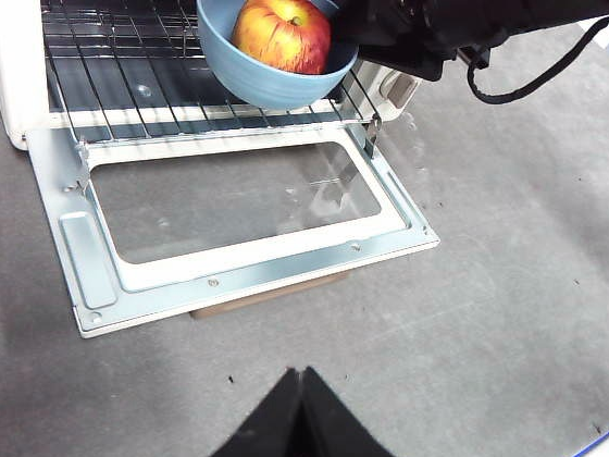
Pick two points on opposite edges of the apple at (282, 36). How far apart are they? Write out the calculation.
Physical size ~ 7.0 cm
Edge pixels: (232, 36), (330, 36)
Size in the image = 330 - 232 = 98 px
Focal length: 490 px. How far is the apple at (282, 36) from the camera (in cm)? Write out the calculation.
Distance = focal length * physical size / size in the image = 490 * 7.0 / 98 = 35.0 cm
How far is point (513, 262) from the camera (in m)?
0.52
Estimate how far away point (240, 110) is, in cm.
43.3
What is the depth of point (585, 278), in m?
0.54
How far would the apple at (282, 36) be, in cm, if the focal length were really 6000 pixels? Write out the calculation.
Distance = focal length * physical size / size in the image = 6000 * 7.0 / 98 = 428.6 cm
